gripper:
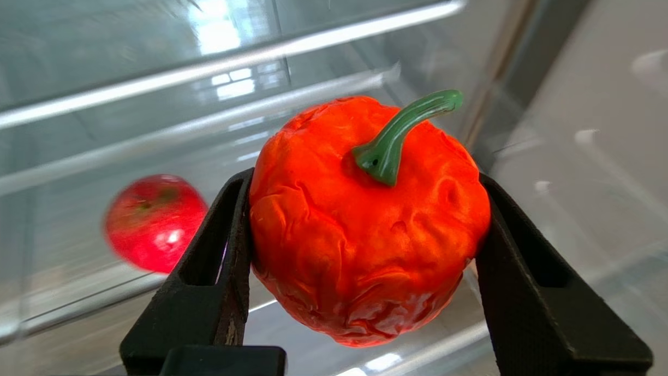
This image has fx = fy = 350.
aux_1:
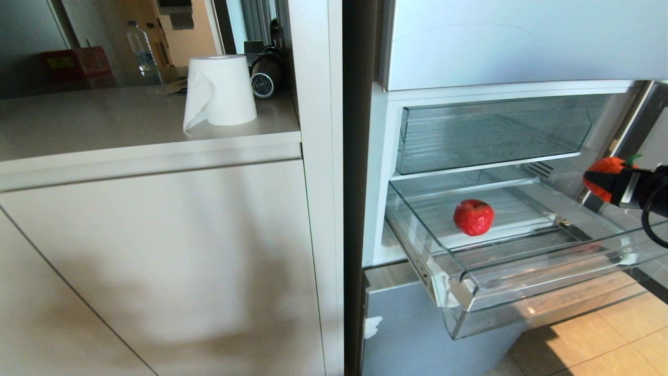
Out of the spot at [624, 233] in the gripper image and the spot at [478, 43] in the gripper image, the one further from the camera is the spot at [478, 43] in the gripper image.
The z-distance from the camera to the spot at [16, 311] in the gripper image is 32.6 cm.
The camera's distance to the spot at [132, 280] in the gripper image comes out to 35.3 cm.
